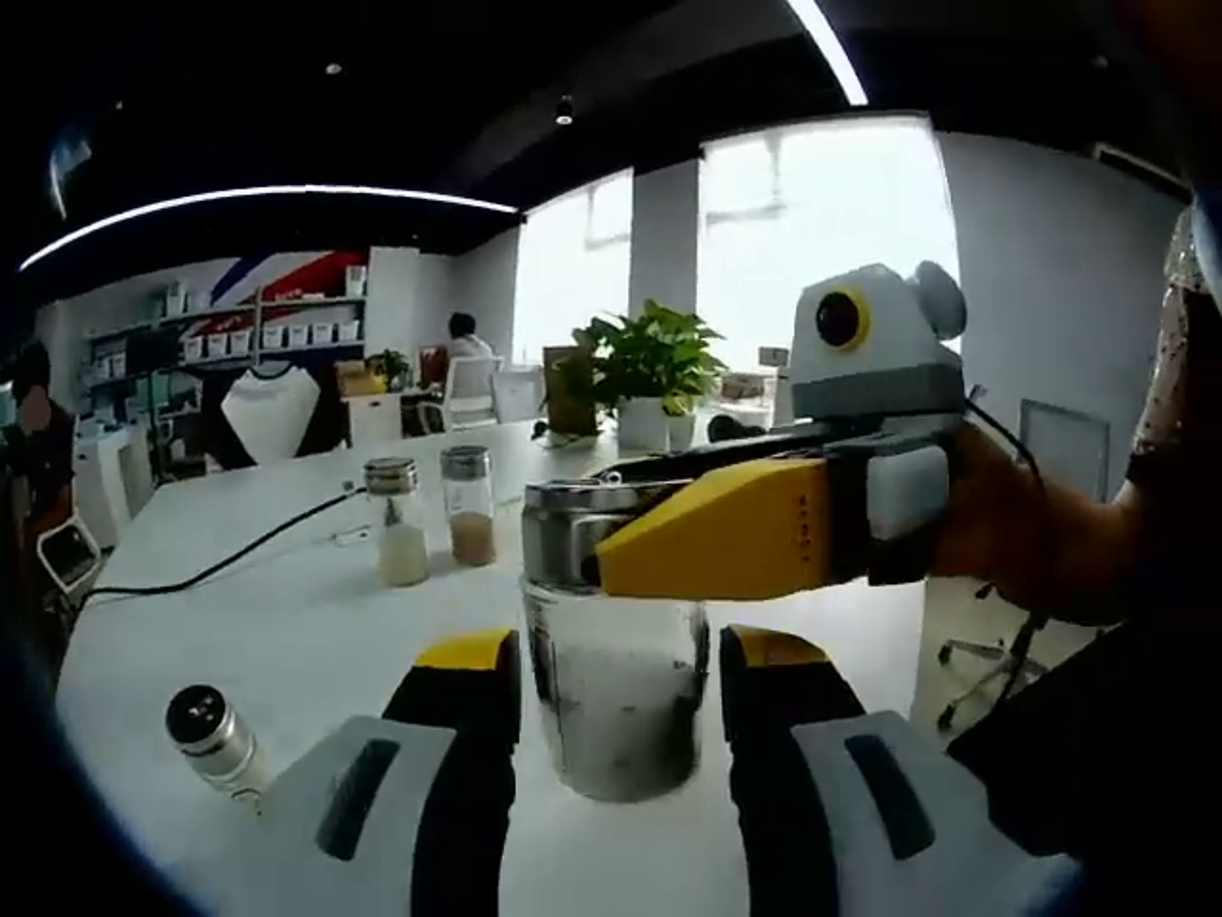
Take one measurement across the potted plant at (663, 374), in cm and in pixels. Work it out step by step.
Physical span ~ 32.8 cm
Endpoints: (590, 394), (717, 360)
Span in the image = sqrt((717 - 590)**2 + (394 - 360)**2) = 131 px
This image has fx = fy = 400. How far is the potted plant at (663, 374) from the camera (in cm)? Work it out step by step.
Depth = focal length * physical span / span in the image = 400 * 32.8 / 131 = 100.2 cm
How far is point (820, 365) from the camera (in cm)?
15.5
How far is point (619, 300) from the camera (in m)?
3.209
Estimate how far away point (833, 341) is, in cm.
14.5
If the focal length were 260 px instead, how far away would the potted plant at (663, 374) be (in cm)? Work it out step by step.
Depth = focal length * physical span / span in the image = 260 * 32.8 / 131 = 65.1 cm
